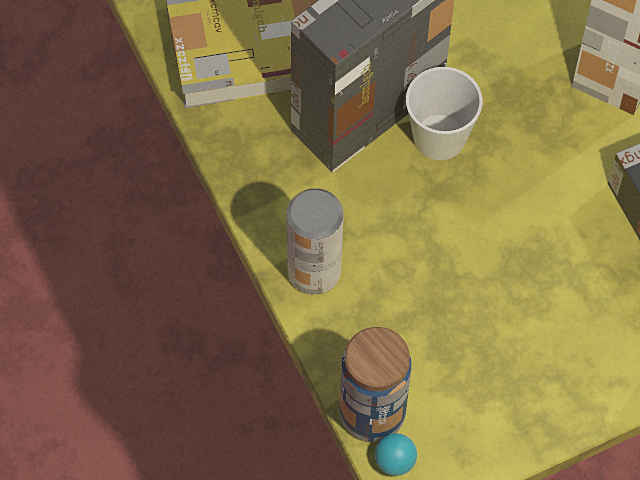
Depth of the cup at <442, 111> from the viewer? Report lengths in meters. Reply in plain English.
2.27m.
Depth of the jar at <374, 383> from the viewer? Report lengths in meters. Reply in plain English.
2.00m.
Depth of the box at <360, 69> from the viewer? Report lengths in meters. Reply in plain English.
2.11m.
Depth of the spot at pixel <314, 410> from the viewer? Report lengths in meters. Reply in plain English.
2.93m.
Depth of the can at <314, 241> from the viewer? Report lengths in meters. Reply in plain English.
2.08m.
Depth of the spot at pixel <304, 101> from the viewer? Report lengths in meters. Reply in plain English.
2.19m.
If I drew a straight line from the jar at <374, 383> to the cup at <442, 111>, how long would it be? Report lengths in meters. Reply in plain English.
They're about 0.38m apart.
